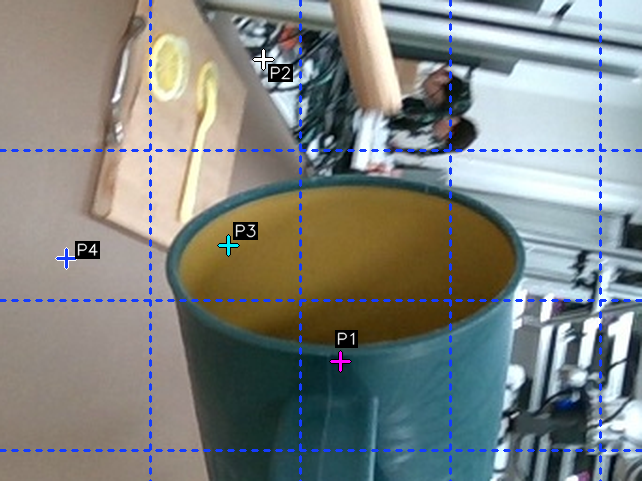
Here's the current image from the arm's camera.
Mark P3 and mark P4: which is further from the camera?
mark P4
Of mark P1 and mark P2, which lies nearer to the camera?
mark P1
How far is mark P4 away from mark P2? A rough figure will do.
58 cm
